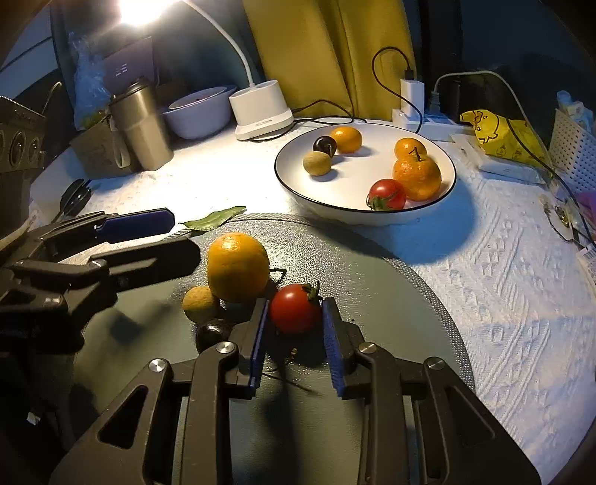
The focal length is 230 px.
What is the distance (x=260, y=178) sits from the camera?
0.833 feet

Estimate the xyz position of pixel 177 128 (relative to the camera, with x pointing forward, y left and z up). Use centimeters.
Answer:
(34.7, 21.9, 21.4)

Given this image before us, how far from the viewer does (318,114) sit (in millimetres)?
379

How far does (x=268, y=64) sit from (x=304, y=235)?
0.347 metres

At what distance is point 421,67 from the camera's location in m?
0.268

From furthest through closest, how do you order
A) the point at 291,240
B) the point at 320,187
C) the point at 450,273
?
the point at 320,187
the point at 291,240
the point at 450,273

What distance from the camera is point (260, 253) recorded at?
0.429ft

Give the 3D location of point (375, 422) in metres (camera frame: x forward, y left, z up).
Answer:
(0.044, -0.021, -0.047)

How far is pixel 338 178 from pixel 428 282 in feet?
0.430

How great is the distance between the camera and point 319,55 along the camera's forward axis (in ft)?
0.894

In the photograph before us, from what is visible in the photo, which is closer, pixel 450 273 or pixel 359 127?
pixel 450 273

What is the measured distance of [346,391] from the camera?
0.066m

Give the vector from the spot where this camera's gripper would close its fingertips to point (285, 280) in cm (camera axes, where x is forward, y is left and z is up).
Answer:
(2.5, 0.8, 1.2)

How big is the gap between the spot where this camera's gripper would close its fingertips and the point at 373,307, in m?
0.046

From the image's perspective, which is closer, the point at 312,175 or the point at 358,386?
the point at 358,386

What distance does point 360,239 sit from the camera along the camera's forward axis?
16.7cm

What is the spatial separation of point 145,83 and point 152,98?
0.104 ft

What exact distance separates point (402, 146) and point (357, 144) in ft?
0.176

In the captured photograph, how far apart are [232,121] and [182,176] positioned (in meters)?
0.208

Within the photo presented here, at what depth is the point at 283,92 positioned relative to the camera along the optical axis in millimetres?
358

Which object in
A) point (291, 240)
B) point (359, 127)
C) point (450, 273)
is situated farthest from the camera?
point (359, 127)

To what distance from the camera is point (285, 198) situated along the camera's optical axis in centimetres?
22.1

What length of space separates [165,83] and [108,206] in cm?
31.1

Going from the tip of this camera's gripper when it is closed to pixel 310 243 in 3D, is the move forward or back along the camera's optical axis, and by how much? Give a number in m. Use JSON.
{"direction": "forward", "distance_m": 0.043}

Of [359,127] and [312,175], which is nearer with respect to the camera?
[312,175]

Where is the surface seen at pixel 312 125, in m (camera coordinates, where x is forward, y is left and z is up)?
(0.351, -0.029, 0.199)

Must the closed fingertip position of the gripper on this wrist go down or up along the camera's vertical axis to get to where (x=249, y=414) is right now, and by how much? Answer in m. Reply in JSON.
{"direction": "down", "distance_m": 0.055}
